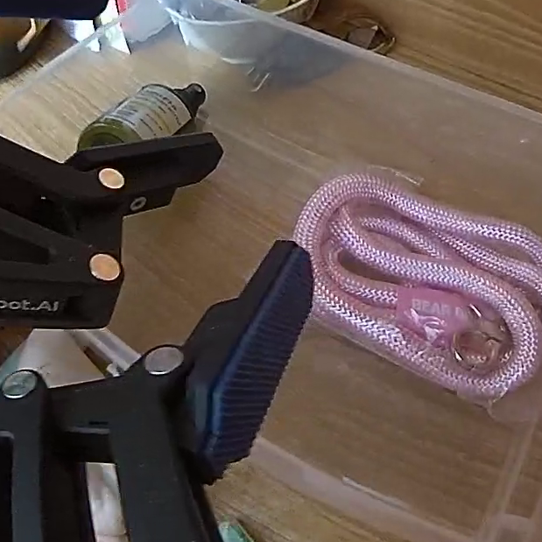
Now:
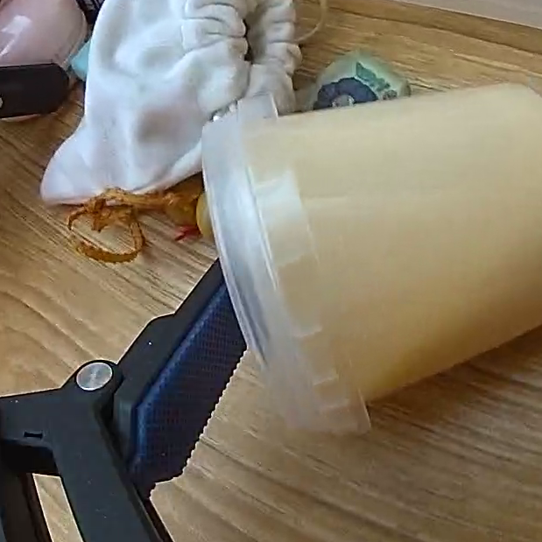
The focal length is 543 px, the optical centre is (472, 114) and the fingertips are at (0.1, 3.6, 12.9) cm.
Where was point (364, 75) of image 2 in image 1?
[236, 538]
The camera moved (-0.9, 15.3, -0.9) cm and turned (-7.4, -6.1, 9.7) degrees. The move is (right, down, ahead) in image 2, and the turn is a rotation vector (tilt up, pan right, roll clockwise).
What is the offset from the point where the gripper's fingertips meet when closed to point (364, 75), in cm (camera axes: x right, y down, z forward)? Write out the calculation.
Match in image 1: (236, 538)
Lens distortion: too large to triangulate
Depth by eye: about 16.5 cm
Right of the camera = (x - centre x) * depth / focal length = (364 - 472) * 16.5 / 543 = -3.3 cm
Down from the camera = (y - centre y) * depth / focal length = (75 - 114) * 16.5 / 543 = -1.2 cm
From the fingertips = (right, down, depth) - fingertips = (-3.3, -1.2, 16.5) - (0.1, 3.6, 12.9) = (-3.4, -4.8, 3.6) cm
Between the fingers? no
